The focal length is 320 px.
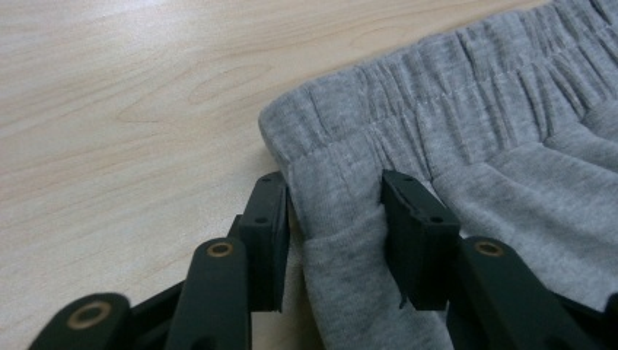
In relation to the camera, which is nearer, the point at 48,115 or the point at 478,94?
the point at 48,115

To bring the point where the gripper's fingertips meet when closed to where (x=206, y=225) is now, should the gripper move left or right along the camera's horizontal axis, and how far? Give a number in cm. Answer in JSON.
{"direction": "left", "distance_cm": 4.6}

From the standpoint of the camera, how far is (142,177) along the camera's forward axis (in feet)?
0.375

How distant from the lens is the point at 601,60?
16.6cm

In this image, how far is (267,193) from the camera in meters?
0.087

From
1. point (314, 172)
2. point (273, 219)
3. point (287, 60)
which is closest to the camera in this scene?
point (273, 219)

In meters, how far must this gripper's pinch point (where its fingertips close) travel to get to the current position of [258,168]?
0.030

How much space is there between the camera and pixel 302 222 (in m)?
0.096

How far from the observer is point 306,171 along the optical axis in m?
0.098

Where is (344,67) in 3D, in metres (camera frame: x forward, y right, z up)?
(0.145, 0.016, 0.049)

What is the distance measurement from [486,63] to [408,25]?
0.043m

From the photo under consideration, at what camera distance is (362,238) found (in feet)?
0.308

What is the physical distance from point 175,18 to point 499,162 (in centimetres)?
15.2

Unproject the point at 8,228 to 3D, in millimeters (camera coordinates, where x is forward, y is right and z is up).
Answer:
(103, -98, -17)

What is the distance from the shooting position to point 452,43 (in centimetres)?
14.1

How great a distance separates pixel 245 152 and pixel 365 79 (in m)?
0.055

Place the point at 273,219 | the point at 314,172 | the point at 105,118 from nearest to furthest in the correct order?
the point at 273,219, the point at 314,172, the point at 105,118

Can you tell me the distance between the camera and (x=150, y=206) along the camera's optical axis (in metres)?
0.111

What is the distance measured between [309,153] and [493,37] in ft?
0.386

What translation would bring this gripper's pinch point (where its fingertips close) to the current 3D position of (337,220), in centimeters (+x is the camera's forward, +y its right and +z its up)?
(-1.7, -0.1, -0.6)

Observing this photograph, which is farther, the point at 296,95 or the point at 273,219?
the point at 296,95

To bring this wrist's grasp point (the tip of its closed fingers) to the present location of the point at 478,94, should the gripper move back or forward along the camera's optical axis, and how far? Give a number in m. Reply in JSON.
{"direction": "forward", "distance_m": 0.029}

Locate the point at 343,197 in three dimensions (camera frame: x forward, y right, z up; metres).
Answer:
(0.098, 0.011, -0.007)

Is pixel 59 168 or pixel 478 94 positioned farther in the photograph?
pixel 478 94

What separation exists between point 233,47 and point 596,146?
6.40 inches

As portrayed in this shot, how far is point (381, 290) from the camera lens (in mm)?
90
